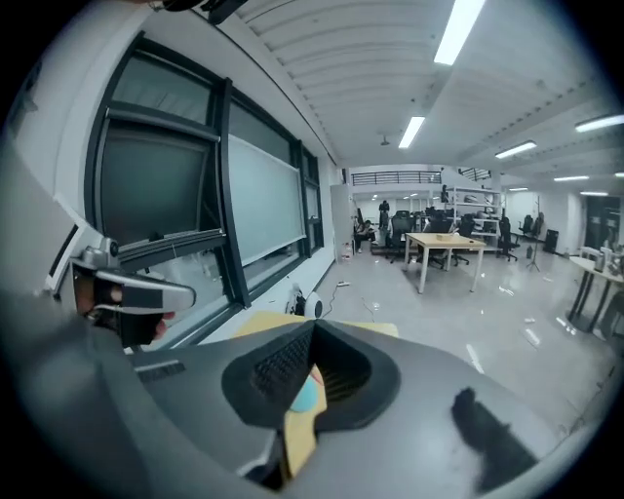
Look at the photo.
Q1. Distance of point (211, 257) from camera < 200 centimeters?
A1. Yes

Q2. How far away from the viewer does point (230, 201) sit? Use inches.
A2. 43.2 inches

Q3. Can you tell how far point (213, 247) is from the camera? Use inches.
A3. 38.5 inches

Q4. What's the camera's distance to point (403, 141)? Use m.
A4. 2.103 meters

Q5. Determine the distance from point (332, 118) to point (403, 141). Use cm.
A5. 134.5 centimeters

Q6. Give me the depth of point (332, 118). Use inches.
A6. 80.6 inches

